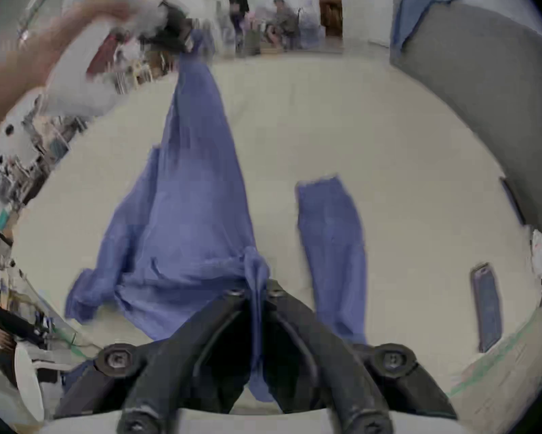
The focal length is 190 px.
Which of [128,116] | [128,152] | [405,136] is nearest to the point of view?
[405,136]

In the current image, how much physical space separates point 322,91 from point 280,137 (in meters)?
0.323

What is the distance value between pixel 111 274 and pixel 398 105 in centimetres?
90.9

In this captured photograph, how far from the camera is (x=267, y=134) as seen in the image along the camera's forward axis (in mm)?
441

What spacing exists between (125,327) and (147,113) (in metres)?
0.846

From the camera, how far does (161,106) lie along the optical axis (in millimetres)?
674

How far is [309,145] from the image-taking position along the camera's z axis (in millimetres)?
405

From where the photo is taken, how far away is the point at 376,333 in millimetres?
206

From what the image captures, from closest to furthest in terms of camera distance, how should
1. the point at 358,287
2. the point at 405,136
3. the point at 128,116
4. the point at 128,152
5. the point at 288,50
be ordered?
the point at 358,287, the point at 405,136, the point at 128,152, the point at 128,116, the point at 288,50

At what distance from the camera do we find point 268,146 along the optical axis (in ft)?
1.364

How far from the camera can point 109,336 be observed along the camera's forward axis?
0.687 feet

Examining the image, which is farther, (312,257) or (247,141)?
(247,141)

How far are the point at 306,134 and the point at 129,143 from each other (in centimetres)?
59.7

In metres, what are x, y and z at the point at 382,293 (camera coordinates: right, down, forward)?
(0.160, 0.110, 0.234)

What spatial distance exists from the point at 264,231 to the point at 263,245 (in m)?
0.025

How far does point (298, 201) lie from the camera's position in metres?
0.328

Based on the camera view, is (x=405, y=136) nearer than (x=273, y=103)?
Yes

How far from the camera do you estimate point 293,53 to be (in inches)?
118.56

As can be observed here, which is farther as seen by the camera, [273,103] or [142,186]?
[273,103]

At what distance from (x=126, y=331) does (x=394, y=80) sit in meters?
1.260

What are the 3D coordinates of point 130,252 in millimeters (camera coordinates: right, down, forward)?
(-253, 70, 287)

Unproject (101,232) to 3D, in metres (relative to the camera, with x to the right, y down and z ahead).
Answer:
(-0.387, 0.045, 0.328)

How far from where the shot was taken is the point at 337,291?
0.241 metres
